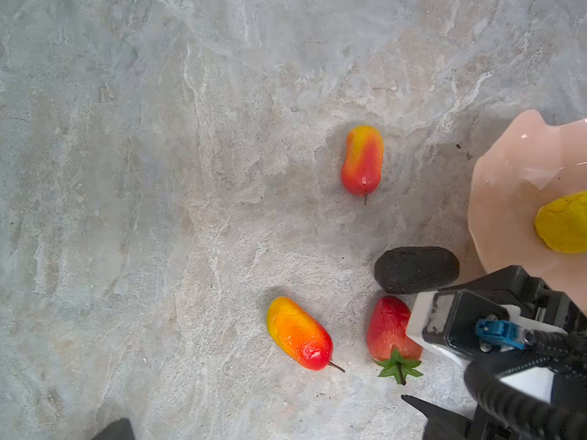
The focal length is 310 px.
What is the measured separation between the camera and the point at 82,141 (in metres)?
0.38

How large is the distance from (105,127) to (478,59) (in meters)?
0.50

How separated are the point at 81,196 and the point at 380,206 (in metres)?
0.36

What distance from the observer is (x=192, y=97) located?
405 millimetres

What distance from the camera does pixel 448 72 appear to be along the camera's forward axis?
44.8cm

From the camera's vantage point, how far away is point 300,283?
0.36 meters

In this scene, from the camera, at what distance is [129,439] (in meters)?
0.08

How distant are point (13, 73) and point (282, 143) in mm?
350

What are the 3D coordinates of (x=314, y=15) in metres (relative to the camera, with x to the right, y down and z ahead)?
(0.027, -0.261, 0.454)

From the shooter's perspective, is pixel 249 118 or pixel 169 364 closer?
pixel 169 364

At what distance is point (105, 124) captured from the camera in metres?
0.39

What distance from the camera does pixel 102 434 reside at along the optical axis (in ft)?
0.24

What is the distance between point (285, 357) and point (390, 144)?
283 millimetres

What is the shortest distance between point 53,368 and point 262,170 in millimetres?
314

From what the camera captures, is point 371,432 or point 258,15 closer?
point 371,432

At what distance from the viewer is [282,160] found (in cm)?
39.6

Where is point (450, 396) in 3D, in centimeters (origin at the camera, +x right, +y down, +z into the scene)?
(18.2, 19.3, 35.1)

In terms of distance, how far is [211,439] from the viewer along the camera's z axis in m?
0.31

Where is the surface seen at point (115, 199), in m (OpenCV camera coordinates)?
(-0.213, -0.022, 0.365)

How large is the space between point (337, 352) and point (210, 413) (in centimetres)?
15.4
